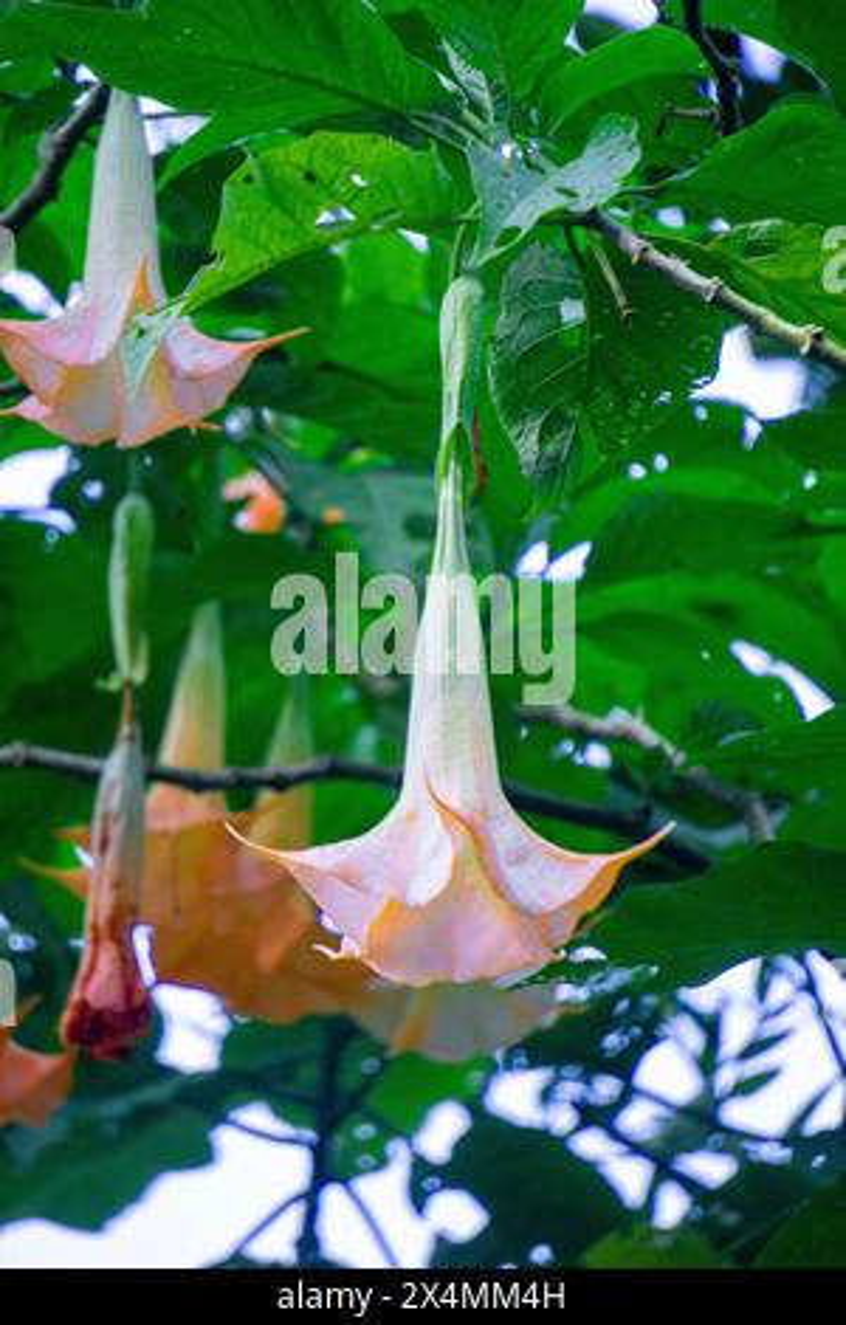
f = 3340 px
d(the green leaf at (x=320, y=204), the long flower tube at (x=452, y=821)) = 0.27 m.
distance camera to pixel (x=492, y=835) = 1.28 m.
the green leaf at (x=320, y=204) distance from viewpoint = 1.36 m.
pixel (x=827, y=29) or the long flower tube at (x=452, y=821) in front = The long flower tube at (x=452, y=821).
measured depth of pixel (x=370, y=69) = 1.47 m.
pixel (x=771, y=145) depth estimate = 1.41 m.
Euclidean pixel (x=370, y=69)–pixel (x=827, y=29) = 0.20 m.
